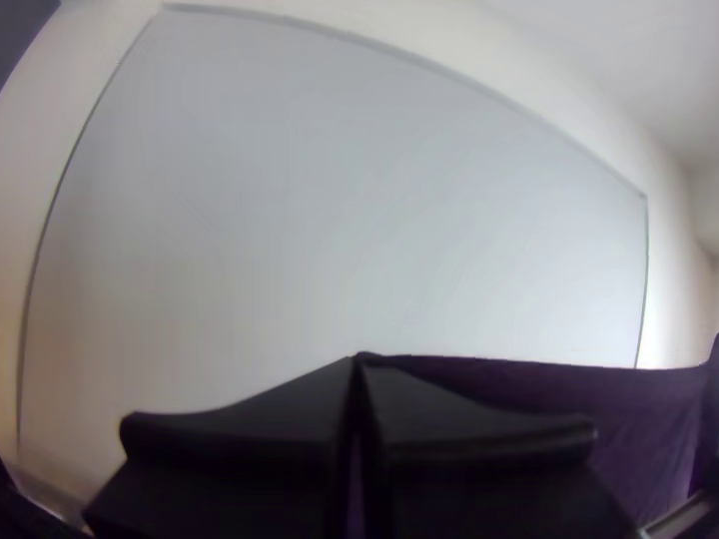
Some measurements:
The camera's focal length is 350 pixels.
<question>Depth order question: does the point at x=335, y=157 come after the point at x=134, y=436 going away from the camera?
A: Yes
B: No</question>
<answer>A</answer>
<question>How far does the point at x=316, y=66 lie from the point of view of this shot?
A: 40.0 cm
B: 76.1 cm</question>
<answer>B</answer>
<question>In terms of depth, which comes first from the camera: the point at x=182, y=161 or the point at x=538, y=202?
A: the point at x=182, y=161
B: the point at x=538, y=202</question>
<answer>A</answer>
